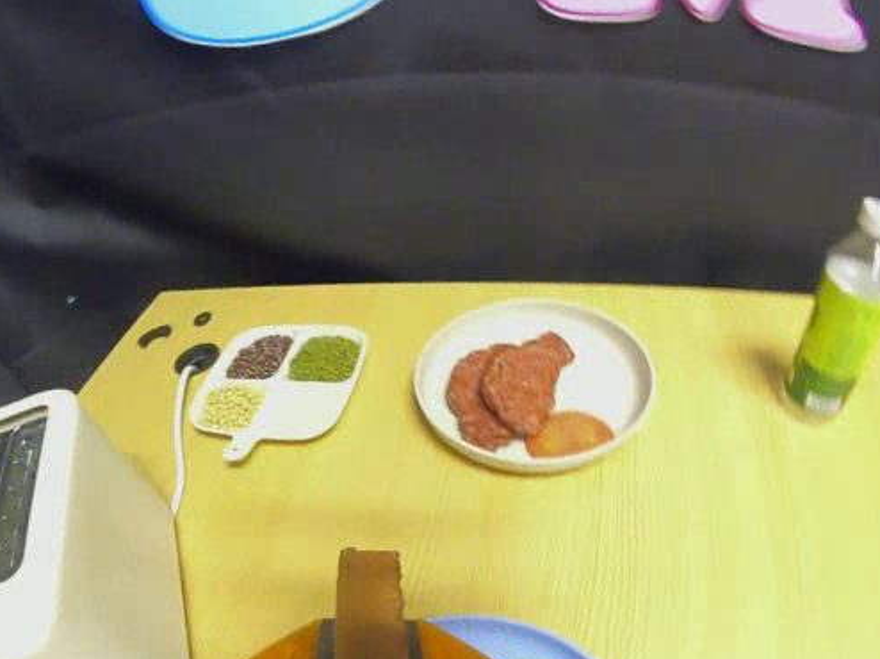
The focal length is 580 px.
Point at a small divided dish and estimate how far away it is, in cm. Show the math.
Location: (273, 392)
Edges: (189, 412), (365, 359)
Size in the image = sqrt((365 - 189)^2 + (412 - 359)^2) = 184 px
Physical size: about 18.0 cm
Depth = focal length * physical size / size in the image = 580 * 18.0 / 184 = 56.7 cm
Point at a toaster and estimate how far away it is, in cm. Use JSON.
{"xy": [45, 579], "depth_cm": 23.5}
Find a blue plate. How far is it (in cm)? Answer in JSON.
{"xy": [519, 645], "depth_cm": 31.2}
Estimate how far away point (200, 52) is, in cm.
50.5
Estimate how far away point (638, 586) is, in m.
0.345
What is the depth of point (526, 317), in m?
0.542
